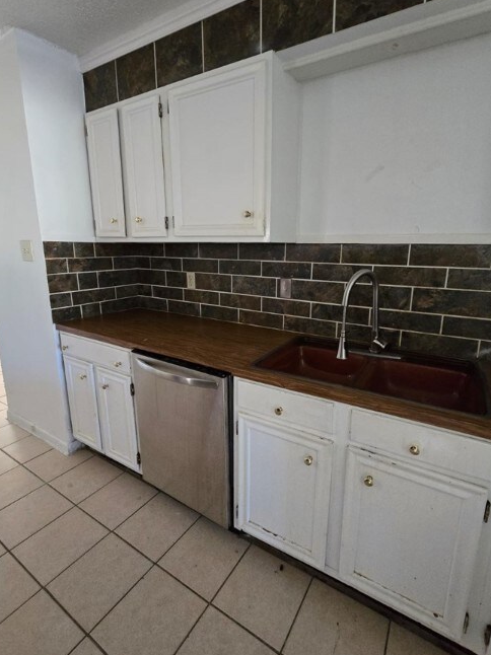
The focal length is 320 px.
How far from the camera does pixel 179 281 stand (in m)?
2.18

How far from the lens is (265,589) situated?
4.37ft

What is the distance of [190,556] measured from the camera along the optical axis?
147 centimetres

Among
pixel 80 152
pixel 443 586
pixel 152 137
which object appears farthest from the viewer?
pixel 80 152

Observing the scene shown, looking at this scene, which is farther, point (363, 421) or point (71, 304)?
point (71, 304)

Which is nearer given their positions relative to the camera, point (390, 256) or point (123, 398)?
point (390, 256)

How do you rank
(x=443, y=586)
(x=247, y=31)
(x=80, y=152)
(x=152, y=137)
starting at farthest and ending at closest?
(x=80, y=152) → (x=152, y=137) → (x=247, y=31) → (x=443, y=586)

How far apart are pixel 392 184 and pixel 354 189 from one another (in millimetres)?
167

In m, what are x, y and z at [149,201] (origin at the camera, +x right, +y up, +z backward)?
(-0.53, 0.71, -1.74)

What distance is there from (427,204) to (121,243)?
1917 mm

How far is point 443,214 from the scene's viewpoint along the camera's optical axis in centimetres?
129

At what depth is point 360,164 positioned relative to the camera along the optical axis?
4.68ft

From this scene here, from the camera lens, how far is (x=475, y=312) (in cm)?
128

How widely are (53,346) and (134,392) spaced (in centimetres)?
71

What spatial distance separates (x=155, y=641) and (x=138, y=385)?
0.95m

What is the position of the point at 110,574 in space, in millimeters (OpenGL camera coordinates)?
(-571, -1042, -1406)

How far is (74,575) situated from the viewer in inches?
55.4

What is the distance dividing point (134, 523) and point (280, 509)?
0.80 meters

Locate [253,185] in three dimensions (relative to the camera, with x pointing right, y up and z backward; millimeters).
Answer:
(36, 635, -1369)

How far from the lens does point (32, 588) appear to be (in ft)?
4.47

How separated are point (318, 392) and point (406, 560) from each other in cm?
63

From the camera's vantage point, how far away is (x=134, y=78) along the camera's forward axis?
1666 mm

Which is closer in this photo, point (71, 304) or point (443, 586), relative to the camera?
point (443, 586)
